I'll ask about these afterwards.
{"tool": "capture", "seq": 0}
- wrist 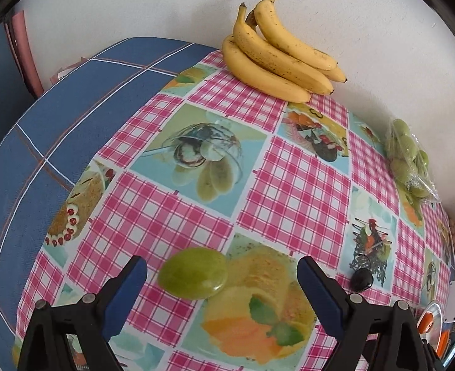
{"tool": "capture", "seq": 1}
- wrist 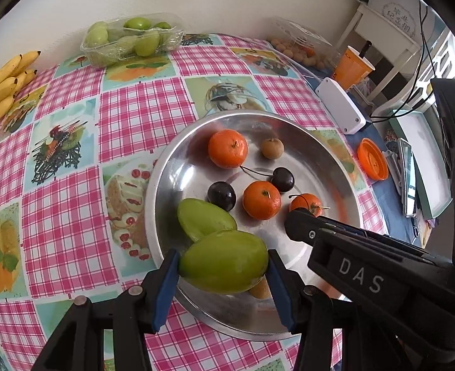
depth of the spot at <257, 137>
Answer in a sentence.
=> That's 8.9 inches.
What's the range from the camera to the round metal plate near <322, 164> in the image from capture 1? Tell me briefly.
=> 8.9 inches, roughly.
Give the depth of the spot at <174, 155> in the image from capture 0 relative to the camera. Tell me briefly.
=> About 7.7 inches.
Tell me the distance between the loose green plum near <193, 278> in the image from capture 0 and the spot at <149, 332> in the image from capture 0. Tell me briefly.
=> Best guess: 2.8 inches.
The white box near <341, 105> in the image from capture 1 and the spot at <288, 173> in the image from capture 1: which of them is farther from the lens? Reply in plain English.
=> Probably the white box near <341, 105> in the image from capture 1.
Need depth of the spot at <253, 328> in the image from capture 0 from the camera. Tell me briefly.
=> Roughly 5.2 inches.
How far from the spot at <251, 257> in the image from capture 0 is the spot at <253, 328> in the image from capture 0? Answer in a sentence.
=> I'd say 2.6 inches.
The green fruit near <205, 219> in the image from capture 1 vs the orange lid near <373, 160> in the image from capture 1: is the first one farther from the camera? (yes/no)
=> no
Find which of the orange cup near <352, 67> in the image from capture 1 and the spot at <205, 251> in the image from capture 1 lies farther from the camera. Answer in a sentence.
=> That's the orange cup near <352, 67> in the image from capture 1.
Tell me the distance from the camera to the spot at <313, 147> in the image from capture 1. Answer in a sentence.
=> I'd say 8.9 inches.
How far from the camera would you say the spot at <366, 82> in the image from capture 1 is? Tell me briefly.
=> About 16.7 inches.
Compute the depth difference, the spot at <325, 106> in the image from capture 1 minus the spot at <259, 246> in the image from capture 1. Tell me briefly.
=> 8.8 inches more distance.
